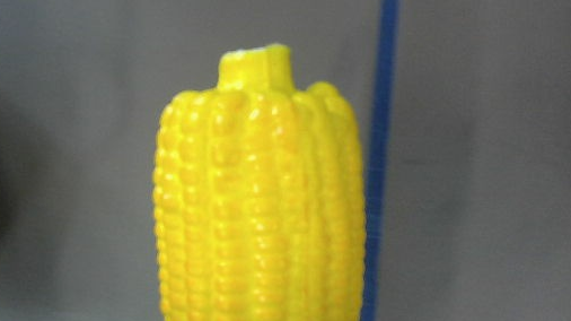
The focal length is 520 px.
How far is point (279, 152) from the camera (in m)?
0.102
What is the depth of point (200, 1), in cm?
29.2
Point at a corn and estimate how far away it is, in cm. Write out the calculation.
Pixel: (258, 190)
Opposite edges: (158, 257), (362, 257)
Size in the image = 362 - 158 = 204 px
Physical size ≈ 4.4 cm
Depth = focal length × physical size / size in the image = 520 × 4.4 / 204 = 11.2 cm
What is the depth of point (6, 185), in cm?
29.9
